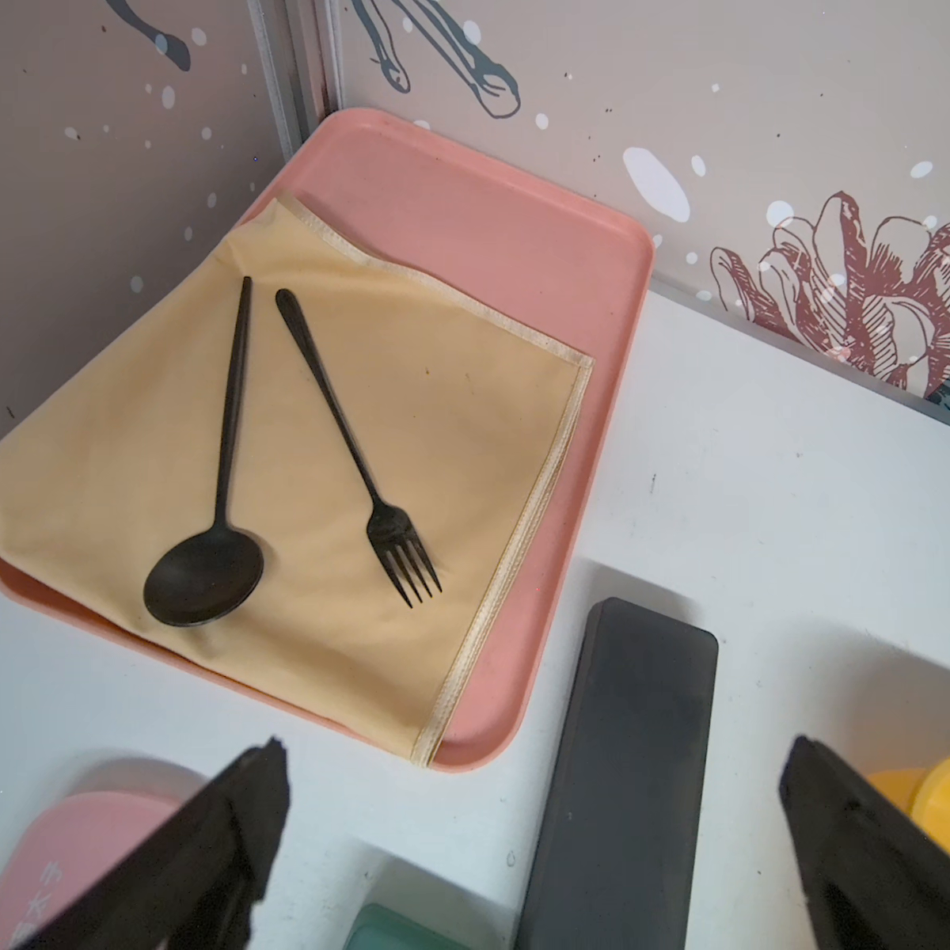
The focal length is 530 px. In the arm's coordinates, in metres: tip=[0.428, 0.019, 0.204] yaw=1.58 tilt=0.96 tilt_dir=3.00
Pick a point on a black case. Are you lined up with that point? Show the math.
Black case: at (616, 781)
Where the gripper would land, going straight down: (458, 759)
Offset right in the picture ≈ 0.074 m
Offset up in the picture ≈ -0.009 m
Picture right, in the arm's axes = (cos(yaw), sin(yaw)) = (cos(1.58), sin(1.58)) = (-0.009, 1.000)
Picture up, in the arm's axes = (-sin(yaw), cos(yaw)) = (-1.000, -0.009)
Move = offset right · picture right + offset up · picture up = 0.074 · (-0.009, 1.000) + (-0.009) · (-1.000, -0.009) = (0.008, 0.074) m
Goal = tip + move = (0.428, 0.019) + (0.008, 0.074) = (0.436, 0.093) m
Distance to move = √(0.008² + 0.074²) = 0.074 m
Lined up (within 0.02 m)? 0.074 ≥ 0.02, so no
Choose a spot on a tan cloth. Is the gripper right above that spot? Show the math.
Tan cloth: at (446, 427)
Where the gripper would land, going straight down: (458, 759)
Offset right in the picture ≈ -0.018 m
Offset up in the picture ≈ 0.169 m
Picture right, in the arm's axes = (cos(yaw), sin(yaw)) = (cos(1.58), sin(1.58)) = (-0.009, 1.000)
Picture up, in the arm's axes = (-sin(yaw), cos(yaw)) = (-1.000, -0.009)
Move = offset right · picture right + offset up · picture up = -0.018 · (-0.009, 1.000) + 0.169 · (-1.000, -0.009) = (-0.169, -0.020) m
Goal = tip + move = (0.428, 0.019) + (-0.169, -0.020) = (0.259, -0.001) m
Distance to move = √((-0.169)² + (-0.020)²) = 0.170 m
Lined up (within 0.02 m)? 0.170 ≥ 0.02, so no
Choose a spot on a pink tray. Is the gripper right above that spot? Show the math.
Pink tray: at (509, 230)
Where the gripper would land, going straight down: (458, 759)
Offset right in the picture ≈ 0.018 m
Offset up in the picture ≈ 0.335 m
Picture right, in the arm's axes = (cos(yaw), sin(yaw)) = (cos(1.58), sin(1.58)) = (-0.009, 1.000)
Picture up, in the arm's axes = (-sin(yaw), cos(yaw)) = (-1.000, -0.009)
Move = offset right · picture right + offset up · picture up = 0.018 · (-0.009, 1.000) + 0.335 · (-1.000, -0.009) = (-0.335, 0.015) m
Goal = tip + move = (0.428, 0.019) + (-0.335, 0.015) = (0.093, 0.034) m
Distance to move = √((-0.335)² + 0.015²) = 0.335 m
Lined up (within 0.02 m)? 0.335 ≥ 0.02, so no
